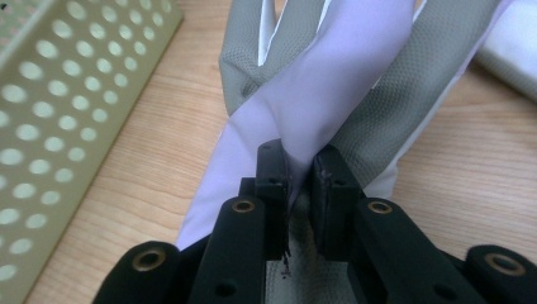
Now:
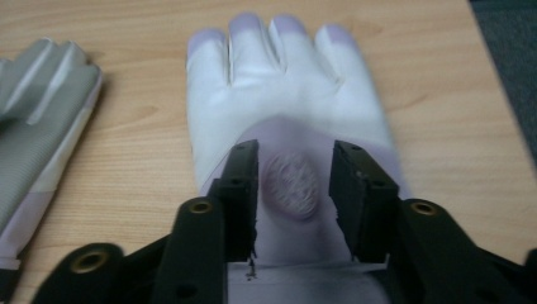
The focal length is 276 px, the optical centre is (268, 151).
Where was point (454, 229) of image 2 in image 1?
on the gripper
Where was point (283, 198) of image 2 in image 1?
out of view
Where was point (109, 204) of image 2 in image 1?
[496, 225]
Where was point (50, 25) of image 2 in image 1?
out of view
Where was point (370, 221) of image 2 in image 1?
on the gripper
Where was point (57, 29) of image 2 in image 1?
out of view
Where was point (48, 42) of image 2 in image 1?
out of view
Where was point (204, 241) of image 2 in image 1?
on the gripper
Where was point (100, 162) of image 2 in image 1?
[454, 156]
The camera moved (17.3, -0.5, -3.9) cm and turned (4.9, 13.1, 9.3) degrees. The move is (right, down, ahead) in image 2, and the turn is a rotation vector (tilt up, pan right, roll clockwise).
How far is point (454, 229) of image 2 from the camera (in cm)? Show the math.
In image 1: it moves with the camera, so can't triangulate
Estimated depth ≈ 6.1 cm
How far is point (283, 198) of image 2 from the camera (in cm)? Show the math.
In image 1: out of view, so can't triangulate
Estimated depth ≈ 10.8 cm
